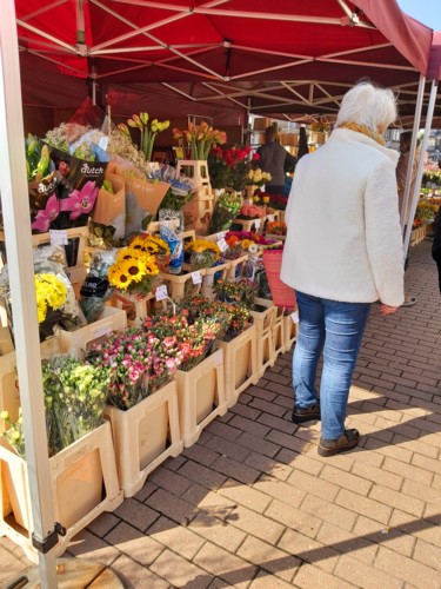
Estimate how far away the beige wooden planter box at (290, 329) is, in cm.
400.8
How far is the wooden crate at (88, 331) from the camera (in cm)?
237.2
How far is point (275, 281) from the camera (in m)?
3.00
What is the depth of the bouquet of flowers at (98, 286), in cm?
252.5
